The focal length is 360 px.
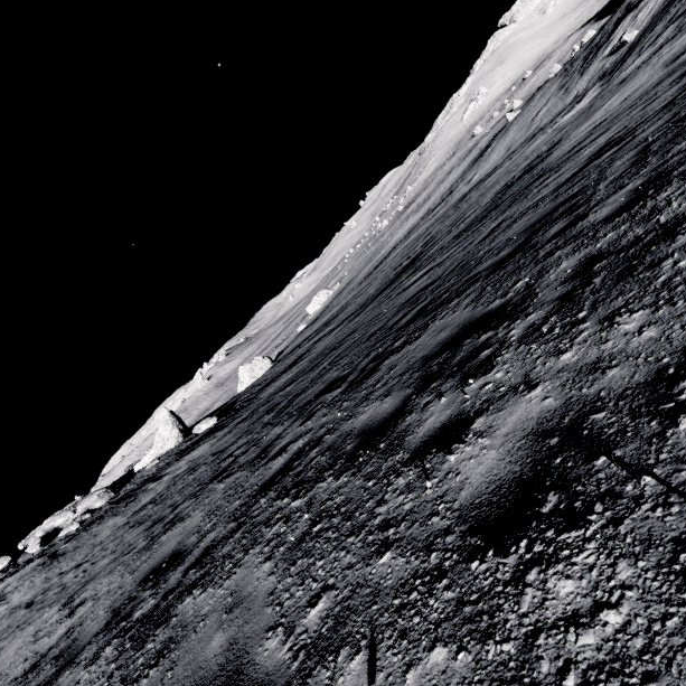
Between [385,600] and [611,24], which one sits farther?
[611,24]

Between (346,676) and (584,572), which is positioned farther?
(346,676)

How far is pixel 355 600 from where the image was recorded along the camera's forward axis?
85.6 inches

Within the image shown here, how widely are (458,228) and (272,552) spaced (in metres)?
16.3

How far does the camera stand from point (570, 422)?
2087 millimetres

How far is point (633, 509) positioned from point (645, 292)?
1800 millimetres

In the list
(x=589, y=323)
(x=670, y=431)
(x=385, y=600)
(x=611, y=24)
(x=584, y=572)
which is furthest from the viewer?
(x=611, y=24)

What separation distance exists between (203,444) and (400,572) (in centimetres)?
1524

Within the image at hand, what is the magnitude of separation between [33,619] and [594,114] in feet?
82.0

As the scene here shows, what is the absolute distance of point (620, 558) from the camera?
1366 mm

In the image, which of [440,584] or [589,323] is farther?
[589,323]

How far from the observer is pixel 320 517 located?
10.9 ft

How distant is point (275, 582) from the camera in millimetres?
2969

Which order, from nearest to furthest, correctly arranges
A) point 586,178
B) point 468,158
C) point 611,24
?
point 586,178 < point 611,24 < point 468,158

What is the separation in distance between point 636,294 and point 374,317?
33.1ft

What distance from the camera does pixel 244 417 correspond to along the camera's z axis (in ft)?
49.5

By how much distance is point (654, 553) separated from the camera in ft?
4.28

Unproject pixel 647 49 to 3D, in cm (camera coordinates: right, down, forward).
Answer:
(1456, -1404, 1688)

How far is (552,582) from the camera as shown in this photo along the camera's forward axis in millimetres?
1471

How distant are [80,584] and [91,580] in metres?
0.71

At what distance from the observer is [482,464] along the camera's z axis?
91.6 inches

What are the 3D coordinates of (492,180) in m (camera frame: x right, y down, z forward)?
(9.75, -10.56, 23.07)

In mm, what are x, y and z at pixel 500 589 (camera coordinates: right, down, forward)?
(699, 1087, 1601)
